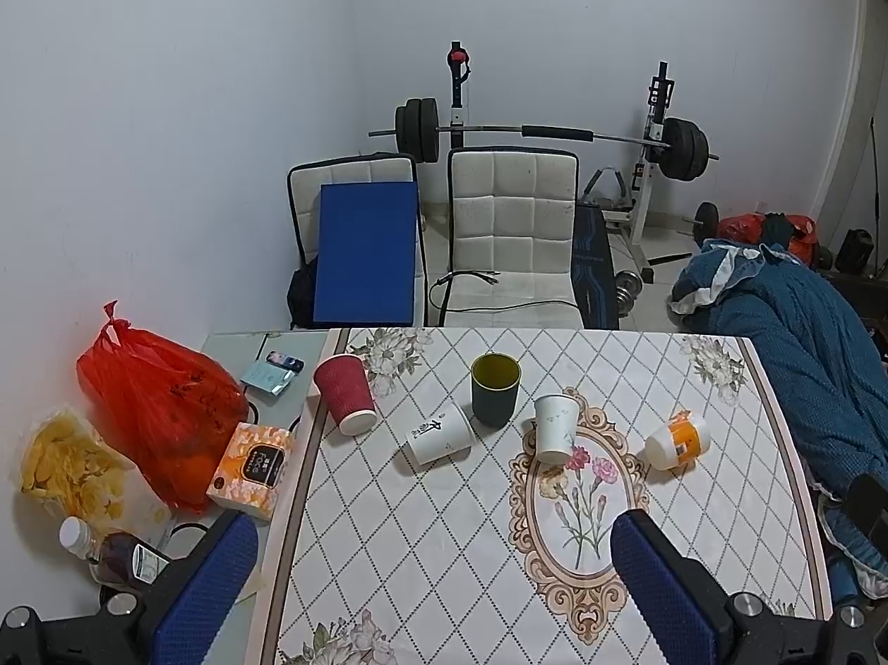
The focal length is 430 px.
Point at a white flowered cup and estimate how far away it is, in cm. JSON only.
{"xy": [553, 427], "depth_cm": 59.5}
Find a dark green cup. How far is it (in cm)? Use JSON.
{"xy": [494, 390], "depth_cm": 58.5}
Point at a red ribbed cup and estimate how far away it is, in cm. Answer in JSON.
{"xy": [344, 395], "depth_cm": 64.3}
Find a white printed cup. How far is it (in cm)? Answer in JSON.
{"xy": [440, 434], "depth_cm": 60.2}
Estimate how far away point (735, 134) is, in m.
1.706
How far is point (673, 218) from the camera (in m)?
2.262
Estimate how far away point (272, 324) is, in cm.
119.8
